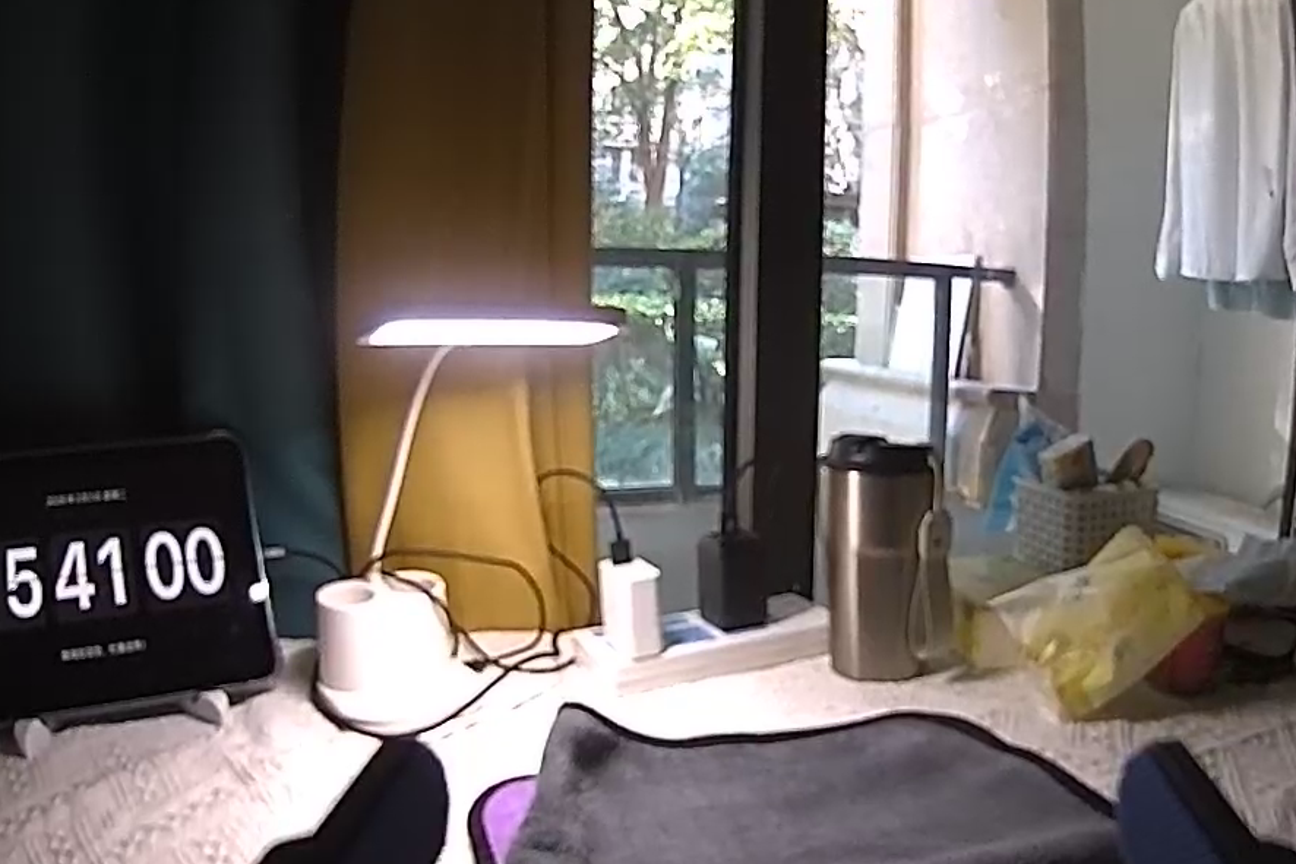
1. To push the lit desk lamp aside, should the gripper travel along the left or right part of the frame?
(a) right
(b) left
b
2. Would the left-right distance between the tablet clock and the power strip start shrinking if the tablet clock rolled toward the left of the picture?
(a) no
(b) yes
a
3. If the steel tumbler is tapped gently on its left side as the camera sees it, so it shifts a bit, are the lit desk lamp and the steel tumbler closer together or further apart afterwards?
(a) further apart
(b) closer together
a
4. Pick false or true: the tablet clock is to the right of the power strip.
(a) true
(b) false
b
5. Would turning the camera right reduce the error in centring the steel tumbler?
(a) no
(b) yes
b
